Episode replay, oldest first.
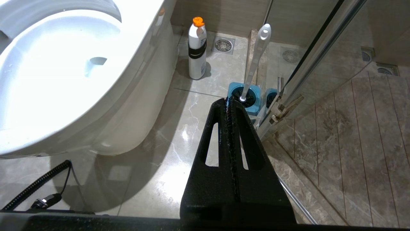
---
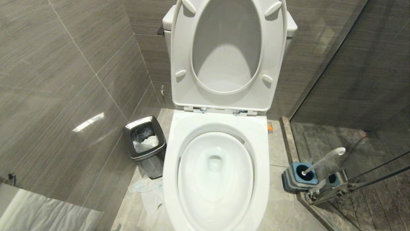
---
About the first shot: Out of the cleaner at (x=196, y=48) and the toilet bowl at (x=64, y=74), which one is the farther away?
The cleaner
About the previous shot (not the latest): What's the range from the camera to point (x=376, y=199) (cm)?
63.9 cm
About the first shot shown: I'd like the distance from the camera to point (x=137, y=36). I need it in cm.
42.4 cm
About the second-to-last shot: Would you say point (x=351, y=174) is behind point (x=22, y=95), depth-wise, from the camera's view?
Yes
